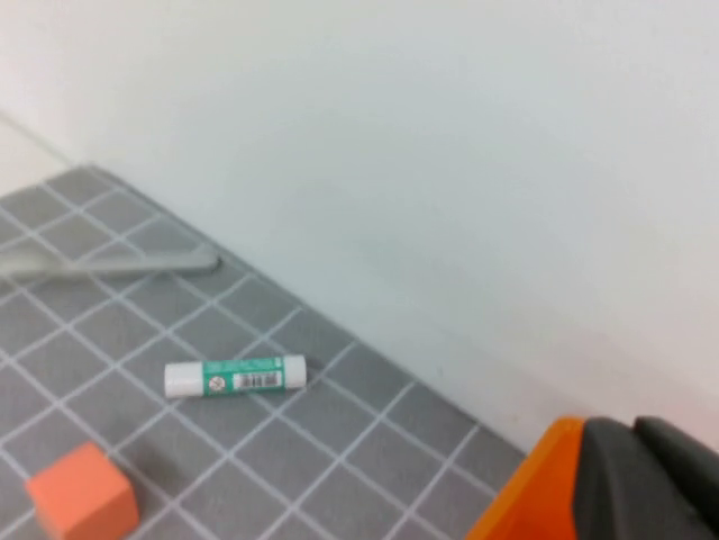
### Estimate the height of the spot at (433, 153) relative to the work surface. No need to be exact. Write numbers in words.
Sixteen centimetres.

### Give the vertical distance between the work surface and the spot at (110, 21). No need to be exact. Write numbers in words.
Fourteen centimetres.

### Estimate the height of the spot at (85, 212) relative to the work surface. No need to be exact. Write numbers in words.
Zero centimetres.

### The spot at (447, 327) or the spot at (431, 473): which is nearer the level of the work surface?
The spot at (431, 473).

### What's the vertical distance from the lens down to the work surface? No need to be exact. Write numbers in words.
Thirty-three centimetres.

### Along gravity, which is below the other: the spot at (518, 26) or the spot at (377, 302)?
The spot at (377, 302).

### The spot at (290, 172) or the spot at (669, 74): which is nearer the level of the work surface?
The spot at (290, 172).

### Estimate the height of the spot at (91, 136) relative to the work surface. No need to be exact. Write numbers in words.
Four centimetres.

